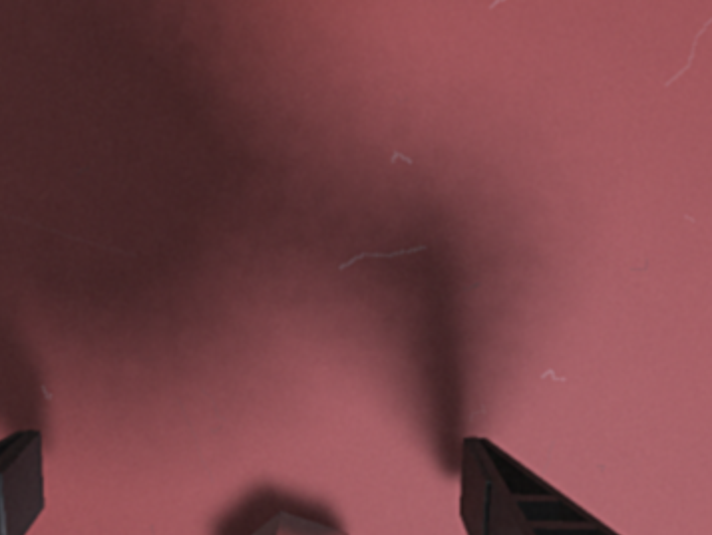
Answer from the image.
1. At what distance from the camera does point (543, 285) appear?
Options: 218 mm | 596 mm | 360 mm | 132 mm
132 mm
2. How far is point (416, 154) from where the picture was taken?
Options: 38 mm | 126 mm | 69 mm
126 mm
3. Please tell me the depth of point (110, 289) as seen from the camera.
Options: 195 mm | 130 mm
130 mm
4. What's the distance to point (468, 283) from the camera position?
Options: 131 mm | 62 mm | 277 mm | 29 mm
131 mm
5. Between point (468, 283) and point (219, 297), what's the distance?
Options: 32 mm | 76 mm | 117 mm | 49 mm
49 mm
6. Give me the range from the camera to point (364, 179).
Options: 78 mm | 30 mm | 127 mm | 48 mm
127 mm
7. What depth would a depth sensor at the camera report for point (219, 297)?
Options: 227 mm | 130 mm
130 mm
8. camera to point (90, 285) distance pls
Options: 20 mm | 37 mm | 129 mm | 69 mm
129 mm
